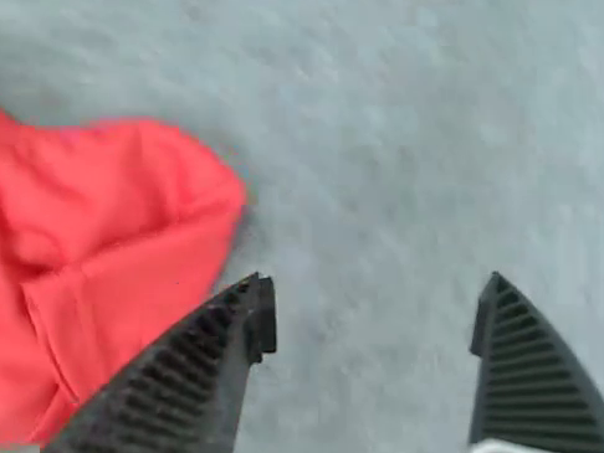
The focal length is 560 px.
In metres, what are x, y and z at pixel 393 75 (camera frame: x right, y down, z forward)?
(0.046, -0.077, 0.285)

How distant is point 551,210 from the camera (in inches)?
12.64

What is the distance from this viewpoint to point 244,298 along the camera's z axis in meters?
0.126

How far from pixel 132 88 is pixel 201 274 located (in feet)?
0.281

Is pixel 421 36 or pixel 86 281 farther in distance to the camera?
pixel 421 36

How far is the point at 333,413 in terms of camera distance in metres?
0.283

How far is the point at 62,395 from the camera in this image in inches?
9.00

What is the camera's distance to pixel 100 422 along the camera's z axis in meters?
0.088

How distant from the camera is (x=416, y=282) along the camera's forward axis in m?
0.295

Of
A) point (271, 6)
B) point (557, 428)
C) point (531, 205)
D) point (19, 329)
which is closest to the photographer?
point (557, 428)

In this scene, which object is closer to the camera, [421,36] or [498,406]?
[498,406]

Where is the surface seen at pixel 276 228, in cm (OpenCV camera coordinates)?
(-1.2, 0.1, 26.8)

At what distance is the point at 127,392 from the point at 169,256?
14.5 centimetres

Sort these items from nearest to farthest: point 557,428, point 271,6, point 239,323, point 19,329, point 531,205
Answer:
point 557,428 < point 239,323 < point 19,329 < point 271,6 < point 531,205

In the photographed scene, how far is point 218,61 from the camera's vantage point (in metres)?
0.255

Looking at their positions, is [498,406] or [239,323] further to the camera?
[239,323]

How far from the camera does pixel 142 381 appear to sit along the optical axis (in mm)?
96

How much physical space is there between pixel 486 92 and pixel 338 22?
91mm

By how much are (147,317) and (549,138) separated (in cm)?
23.7

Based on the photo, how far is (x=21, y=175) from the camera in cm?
21.7

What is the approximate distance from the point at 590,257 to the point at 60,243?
0.286m

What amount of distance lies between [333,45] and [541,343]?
204mm

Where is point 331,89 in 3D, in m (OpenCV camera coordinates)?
(0.014, -0.067, 0.274)
